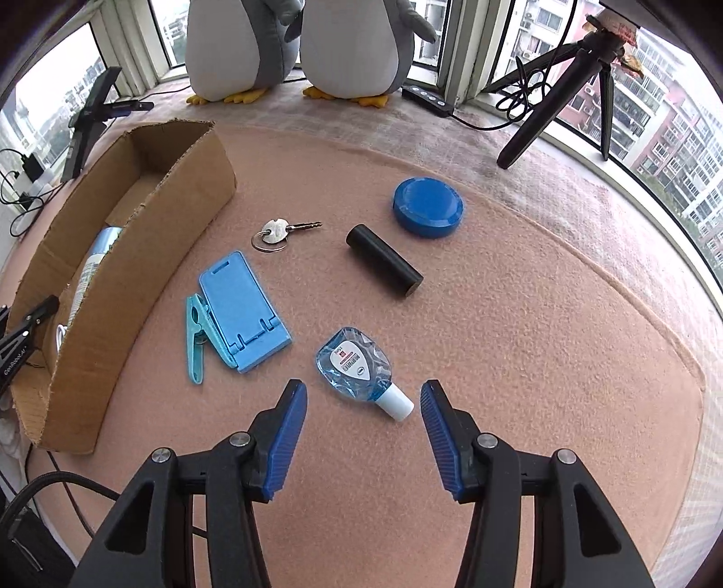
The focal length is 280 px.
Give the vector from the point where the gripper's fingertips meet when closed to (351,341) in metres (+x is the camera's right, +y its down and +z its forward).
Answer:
(-0.007, -0.020, 0.008)

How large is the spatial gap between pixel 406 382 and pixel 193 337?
0.426 feet

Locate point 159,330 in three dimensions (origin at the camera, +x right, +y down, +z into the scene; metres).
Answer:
(-0.143, 0.015, 0.157)

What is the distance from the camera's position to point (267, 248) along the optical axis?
0.180m

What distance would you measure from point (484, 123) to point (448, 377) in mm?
283

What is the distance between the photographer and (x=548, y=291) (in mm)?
171

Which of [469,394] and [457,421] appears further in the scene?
[469,394]

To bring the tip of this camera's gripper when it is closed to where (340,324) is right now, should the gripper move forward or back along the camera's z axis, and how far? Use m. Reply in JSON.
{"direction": "forward", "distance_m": 0.037}

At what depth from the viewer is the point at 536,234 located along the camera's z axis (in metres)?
0.185

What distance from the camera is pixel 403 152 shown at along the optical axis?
0.218 m

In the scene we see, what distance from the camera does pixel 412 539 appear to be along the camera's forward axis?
11.8cm

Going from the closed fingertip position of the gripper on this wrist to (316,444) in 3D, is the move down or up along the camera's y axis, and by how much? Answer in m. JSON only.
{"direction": "down", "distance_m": 0.038}

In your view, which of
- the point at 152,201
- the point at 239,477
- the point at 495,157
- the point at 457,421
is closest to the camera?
the point at 239,477

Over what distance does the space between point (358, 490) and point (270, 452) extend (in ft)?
0.279

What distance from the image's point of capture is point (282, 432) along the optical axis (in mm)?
83

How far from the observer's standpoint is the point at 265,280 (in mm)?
173

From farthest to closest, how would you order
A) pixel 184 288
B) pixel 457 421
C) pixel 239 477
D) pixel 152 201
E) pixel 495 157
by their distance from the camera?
pixel 495 157 → pixel 184 288 → pixel 152 201 → pixel 457 421 → pixel 239 477

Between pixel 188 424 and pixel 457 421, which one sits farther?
pixel 188 424

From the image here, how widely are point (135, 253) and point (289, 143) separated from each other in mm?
171

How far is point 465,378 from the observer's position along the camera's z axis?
155mm

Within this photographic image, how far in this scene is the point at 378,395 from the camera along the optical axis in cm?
13.4

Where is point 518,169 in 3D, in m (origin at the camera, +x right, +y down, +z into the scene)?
(0.149, -0.134, 0.215)

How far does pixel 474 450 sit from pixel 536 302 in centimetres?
13.6

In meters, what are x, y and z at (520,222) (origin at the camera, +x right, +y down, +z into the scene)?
(0.123, -0.068, 0.188)

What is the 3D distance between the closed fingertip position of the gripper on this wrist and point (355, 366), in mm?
11

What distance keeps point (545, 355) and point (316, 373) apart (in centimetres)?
14.8
